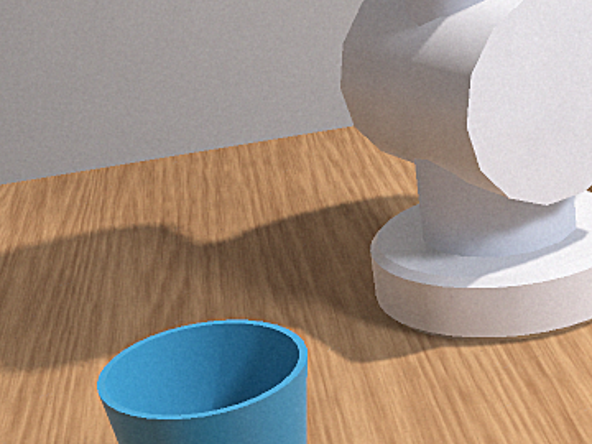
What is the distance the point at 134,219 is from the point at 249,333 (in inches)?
15.86

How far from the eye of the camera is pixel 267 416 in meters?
0.472

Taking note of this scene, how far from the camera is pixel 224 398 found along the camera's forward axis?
0.540 meters

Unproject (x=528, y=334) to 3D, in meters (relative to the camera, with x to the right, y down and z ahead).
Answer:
(0.115, 0.056, 0.662)

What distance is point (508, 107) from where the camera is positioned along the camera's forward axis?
62.7 cm

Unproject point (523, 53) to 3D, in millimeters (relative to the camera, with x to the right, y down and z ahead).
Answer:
(105, -77, 623)

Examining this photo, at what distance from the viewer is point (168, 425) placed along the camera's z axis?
0.464m

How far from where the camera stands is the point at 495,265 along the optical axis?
66.9 centimetres

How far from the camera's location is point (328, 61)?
278.9 cm

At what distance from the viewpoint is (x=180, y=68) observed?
288.4 centimetres

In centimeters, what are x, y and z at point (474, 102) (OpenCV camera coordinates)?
(8.1, -5.4, 61.7)

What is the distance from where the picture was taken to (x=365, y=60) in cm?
68.9

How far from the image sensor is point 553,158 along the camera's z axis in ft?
2.124
